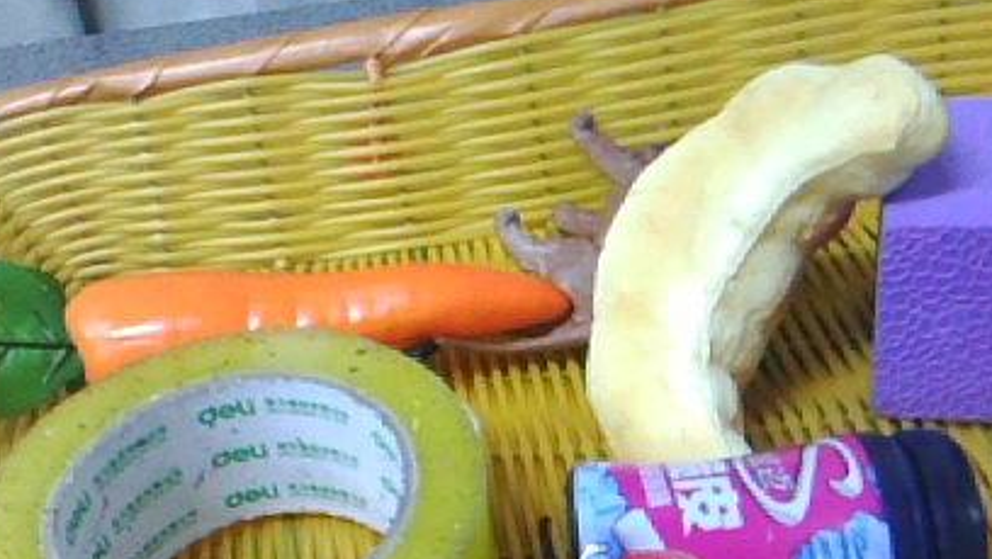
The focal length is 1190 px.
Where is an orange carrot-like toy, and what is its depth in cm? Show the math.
Position in the image: (134, 314)
Edges: (70, 331), (546, 280)
Size in pixels = sqrt((546 - 70)**2 + (331 - 280)**2) = 479 px
Physical size ~ 13.6 cm
Depth = focal length * physical size / size in pixels = 1190 * 13.6 / 479 = 33.8 cm
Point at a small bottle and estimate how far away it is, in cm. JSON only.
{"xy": [832, 550], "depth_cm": 23.4}
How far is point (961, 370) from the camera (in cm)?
29.9
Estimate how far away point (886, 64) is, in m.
0.271
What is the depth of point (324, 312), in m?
0.337
